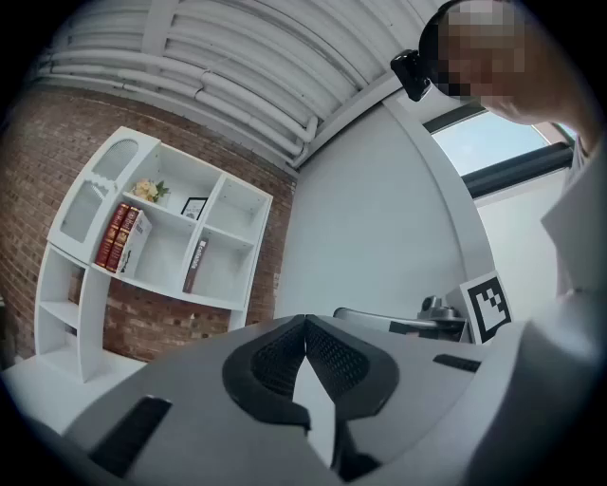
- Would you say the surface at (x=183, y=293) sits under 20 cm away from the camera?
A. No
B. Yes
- A. No
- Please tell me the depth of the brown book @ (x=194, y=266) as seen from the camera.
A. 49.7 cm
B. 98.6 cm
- A. 49.7 cm
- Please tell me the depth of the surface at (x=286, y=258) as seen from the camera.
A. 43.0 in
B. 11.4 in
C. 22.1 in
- A. 43.0 in
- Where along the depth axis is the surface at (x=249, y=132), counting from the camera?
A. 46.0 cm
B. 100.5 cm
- B. 100.5 cm
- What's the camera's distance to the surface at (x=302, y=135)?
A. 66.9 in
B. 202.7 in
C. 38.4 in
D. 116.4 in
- C. 38.4 in
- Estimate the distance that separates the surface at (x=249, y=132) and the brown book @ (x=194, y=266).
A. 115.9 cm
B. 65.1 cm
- A. 115.9 cm
